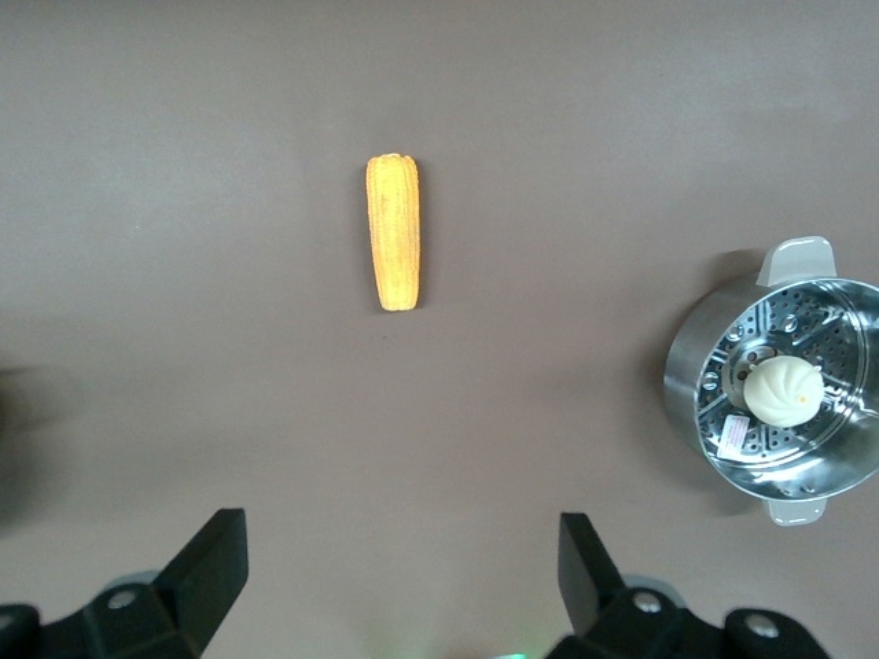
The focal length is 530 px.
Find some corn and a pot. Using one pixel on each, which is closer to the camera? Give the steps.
Corn: at (392, 175), depth ≈ 50.6 cm
Pot: at (749, 350), depth ≈ 56.3 cm
Depths: 50.6 < 56.3
Closer to the camera: corn
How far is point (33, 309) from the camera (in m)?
0.568
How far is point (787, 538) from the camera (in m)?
0.663
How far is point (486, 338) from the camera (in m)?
0.592
